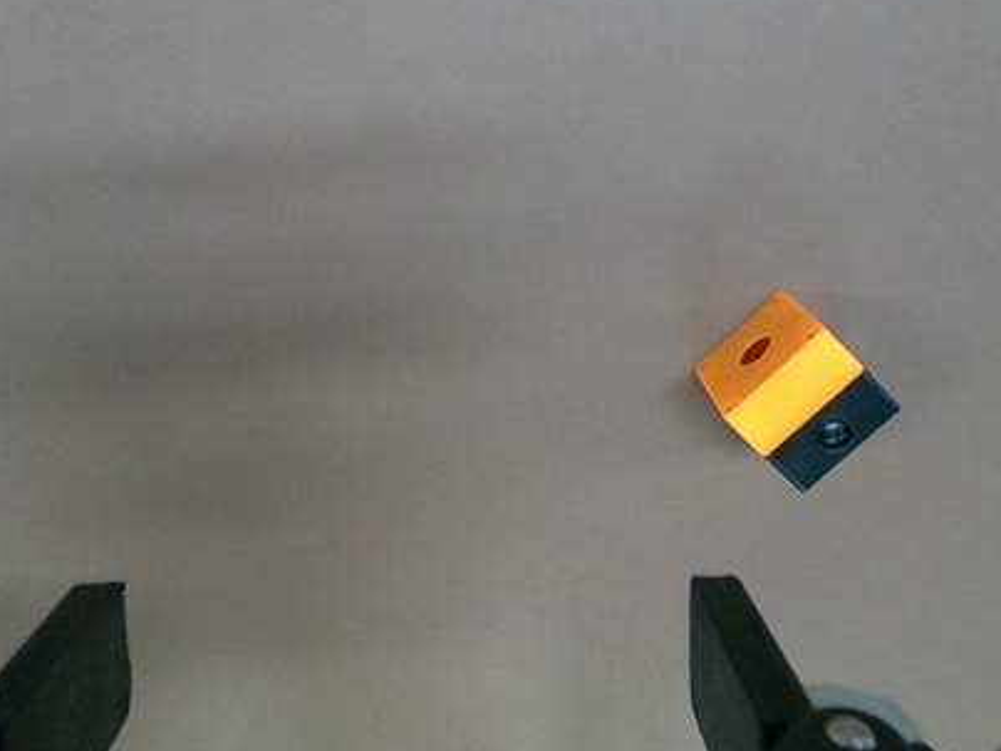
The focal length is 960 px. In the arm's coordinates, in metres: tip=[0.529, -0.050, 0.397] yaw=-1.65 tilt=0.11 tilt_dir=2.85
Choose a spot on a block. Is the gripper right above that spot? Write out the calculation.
Block: pixel (781, 380)
Where the gripper would land: (462, 193)
Gap right in the picture ~ 0.170 m
Gap up in the picture ~ -0.090 m
Picture right, in the arm's axes = (cos(yaw), sin(yaw)) = (cos(-1.65), sin(-1.65)) = (-0.079, -0.997)
Picture up, in the arm's axes = (-sin(yaw), cos(yaw)) = (0.997, -0.079)
Move = gap right * picture right + gap up * picture up = 0.170 * (-0.079, -0.997) + (-0.090) * (0.997, -0.079) = (-0.103, -0.162) m
New position = tip + move = (0.529, -0.050) + (-0.103, -0.162) = (0.426, -0.212) m
Length of the move = sqrt((-0.103)**2 + (-0.162)**2) = 0.192 m
Lined up (within 0.02 m)? 0.192 >= 0.02, so no
